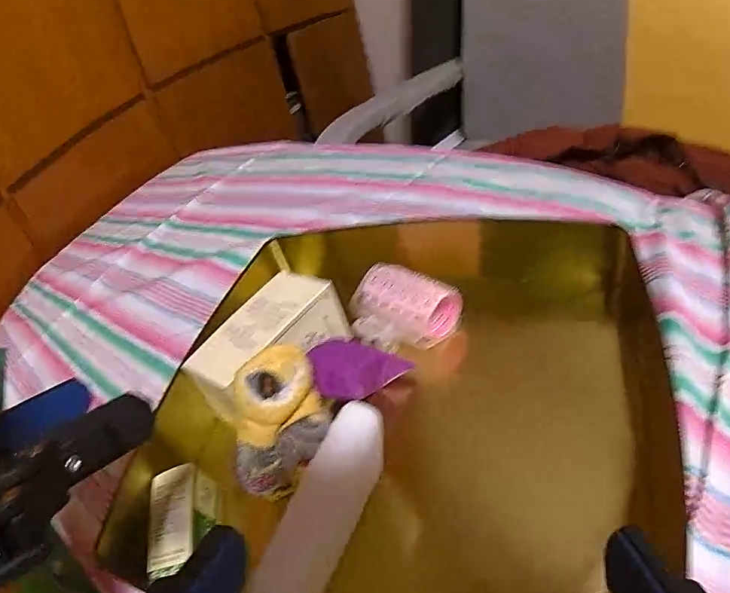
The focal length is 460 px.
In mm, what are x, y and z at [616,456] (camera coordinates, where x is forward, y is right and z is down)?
(207, 132, 80)

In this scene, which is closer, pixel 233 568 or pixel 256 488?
pixel 233 568

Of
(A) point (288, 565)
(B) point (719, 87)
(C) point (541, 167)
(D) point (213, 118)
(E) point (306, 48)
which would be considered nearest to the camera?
(A) point (288, 565)

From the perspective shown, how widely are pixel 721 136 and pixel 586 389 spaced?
771 mm

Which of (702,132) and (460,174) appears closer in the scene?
(460,174)

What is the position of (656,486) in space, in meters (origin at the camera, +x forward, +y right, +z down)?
(0.175, 0.139, 0.086)

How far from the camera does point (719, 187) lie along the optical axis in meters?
0.585

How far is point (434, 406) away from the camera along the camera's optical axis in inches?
10.41

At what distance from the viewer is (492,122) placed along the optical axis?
1.001 m

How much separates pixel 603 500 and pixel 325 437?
14.1cm

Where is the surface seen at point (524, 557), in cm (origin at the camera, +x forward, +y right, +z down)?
(18.2, 7.4, 12.0)

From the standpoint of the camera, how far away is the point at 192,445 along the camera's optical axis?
0.891 ft

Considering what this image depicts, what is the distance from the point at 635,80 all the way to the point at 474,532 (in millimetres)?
900

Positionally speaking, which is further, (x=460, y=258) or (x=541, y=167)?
(x=541, y=167)

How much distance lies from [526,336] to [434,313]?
0.063m

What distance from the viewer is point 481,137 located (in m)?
1.038

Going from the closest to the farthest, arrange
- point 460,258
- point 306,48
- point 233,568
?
point 233,568 → point 460,258 → point 306,48

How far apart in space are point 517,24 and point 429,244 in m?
0.801

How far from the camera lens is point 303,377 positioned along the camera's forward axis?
22.4 cm

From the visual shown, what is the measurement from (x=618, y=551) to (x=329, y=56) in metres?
1.463

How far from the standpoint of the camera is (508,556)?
0.185 meters

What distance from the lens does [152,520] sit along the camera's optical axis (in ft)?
0.699

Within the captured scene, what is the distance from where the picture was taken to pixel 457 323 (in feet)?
1.018
